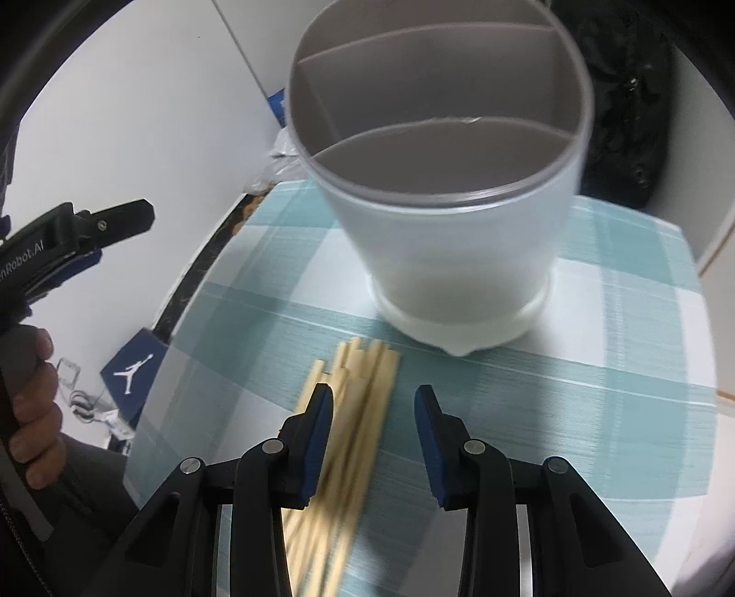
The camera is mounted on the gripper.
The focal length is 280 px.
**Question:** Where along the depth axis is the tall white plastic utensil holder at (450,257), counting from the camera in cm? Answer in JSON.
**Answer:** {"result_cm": 8.5}

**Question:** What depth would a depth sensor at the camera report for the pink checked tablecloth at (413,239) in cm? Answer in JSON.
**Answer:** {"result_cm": null}

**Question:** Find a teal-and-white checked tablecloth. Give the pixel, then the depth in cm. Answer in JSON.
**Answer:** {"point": [597, 391], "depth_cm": 11.5}

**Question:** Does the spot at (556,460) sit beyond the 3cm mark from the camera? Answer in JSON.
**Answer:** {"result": true}

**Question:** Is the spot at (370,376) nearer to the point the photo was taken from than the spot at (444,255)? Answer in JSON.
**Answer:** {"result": false}

